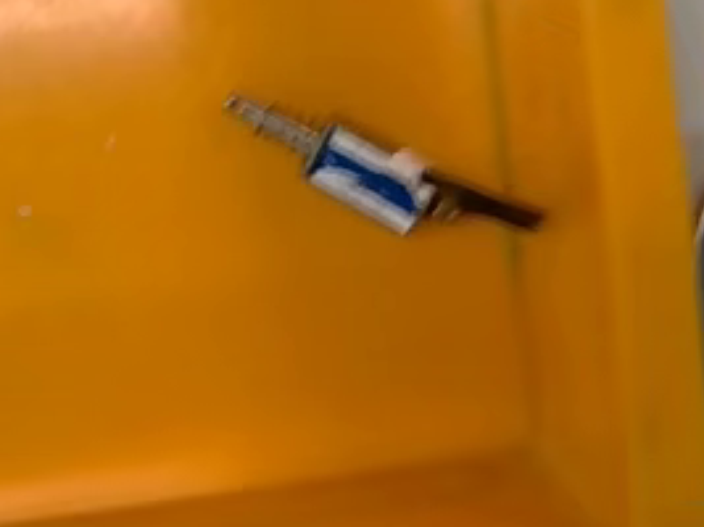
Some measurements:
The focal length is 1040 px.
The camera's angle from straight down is 6 degrees.
